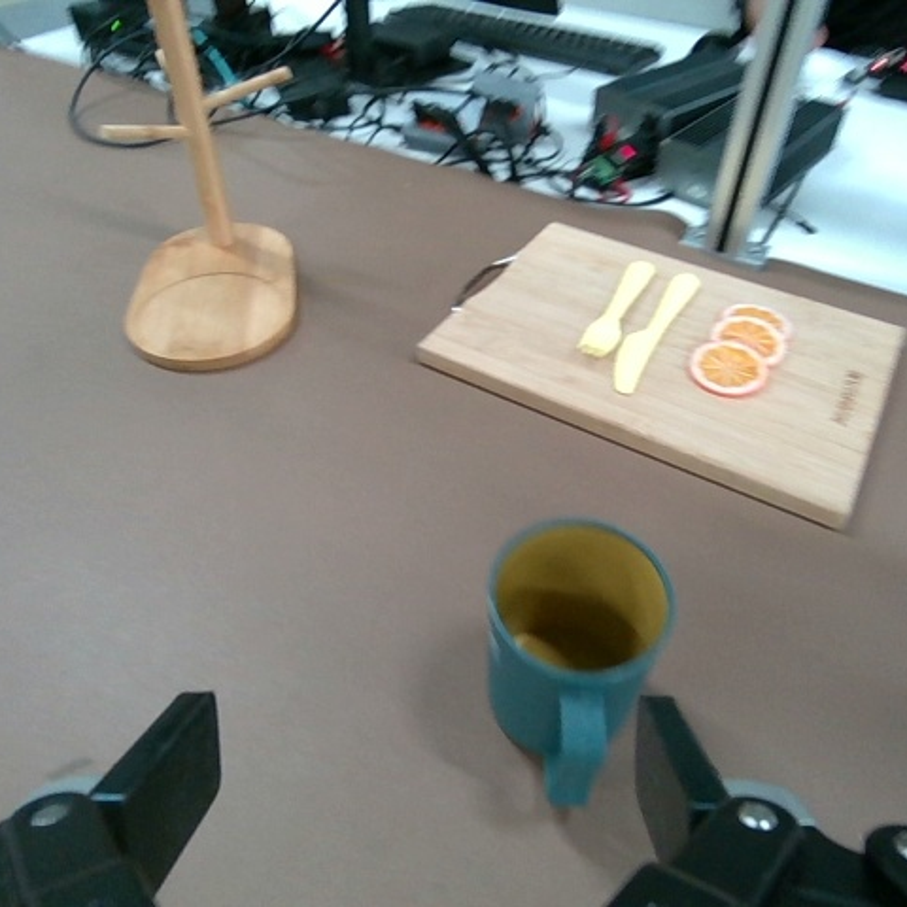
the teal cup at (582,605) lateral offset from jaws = 2.7 in to the right
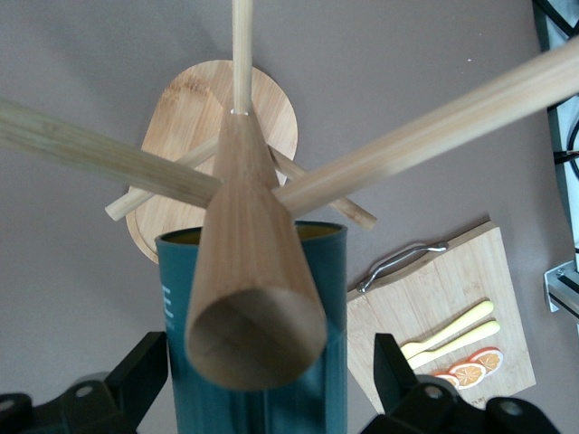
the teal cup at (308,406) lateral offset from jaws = 0.6 in to the right
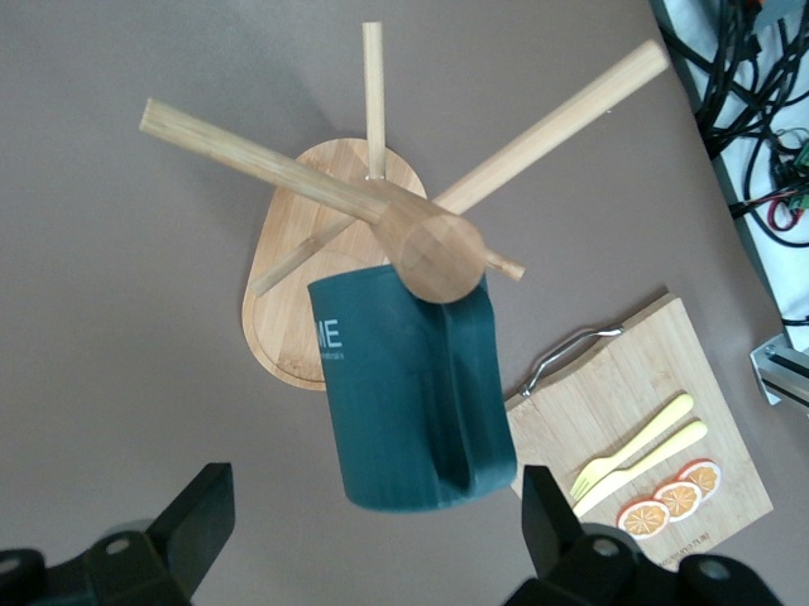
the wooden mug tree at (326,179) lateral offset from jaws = 0.6 in to the left
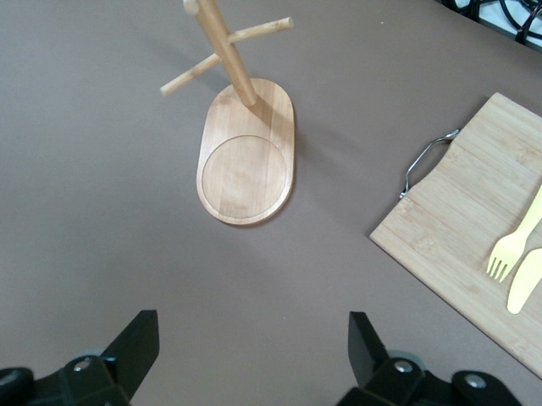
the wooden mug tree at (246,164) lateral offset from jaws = 1.1 in to the left
